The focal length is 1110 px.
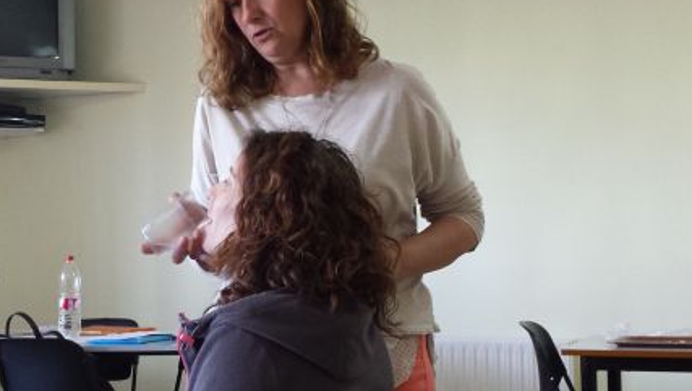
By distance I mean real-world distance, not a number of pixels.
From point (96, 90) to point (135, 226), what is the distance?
71 centimetres

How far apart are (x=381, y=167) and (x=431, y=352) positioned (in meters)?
0.27

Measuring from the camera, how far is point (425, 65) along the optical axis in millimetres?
5095

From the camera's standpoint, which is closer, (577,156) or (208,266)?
(208,266)

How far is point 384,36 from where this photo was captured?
518 centimetres

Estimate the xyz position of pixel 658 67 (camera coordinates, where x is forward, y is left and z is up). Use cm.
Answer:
(483, -130, 53)

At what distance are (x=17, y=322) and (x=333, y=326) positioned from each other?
177 inches

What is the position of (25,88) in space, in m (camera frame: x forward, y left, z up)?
(5.19, 1.53, 0.51)

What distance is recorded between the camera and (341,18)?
1527mm

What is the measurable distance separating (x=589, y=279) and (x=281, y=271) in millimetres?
3704

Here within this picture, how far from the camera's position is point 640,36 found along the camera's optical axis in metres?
4.85

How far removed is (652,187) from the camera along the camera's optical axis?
4808 mm

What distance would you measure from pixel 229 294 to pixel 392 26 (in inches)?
154

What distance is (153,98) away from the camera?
5474 mm

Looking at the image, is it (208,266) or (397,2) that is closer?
(208,266)

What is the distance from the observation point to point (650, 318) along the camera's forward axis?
4.78 meters

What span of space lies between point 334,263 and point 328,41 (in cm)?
35

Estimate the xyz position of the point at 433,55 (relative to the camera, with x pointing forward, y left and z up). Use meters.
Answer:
(5.09, -0.39, 0.63)

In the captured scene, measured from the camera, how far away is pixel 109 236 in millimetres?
5499

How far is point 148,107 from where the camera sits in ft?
18.0

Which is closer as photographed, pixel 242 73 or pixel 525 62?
pixel 242 73
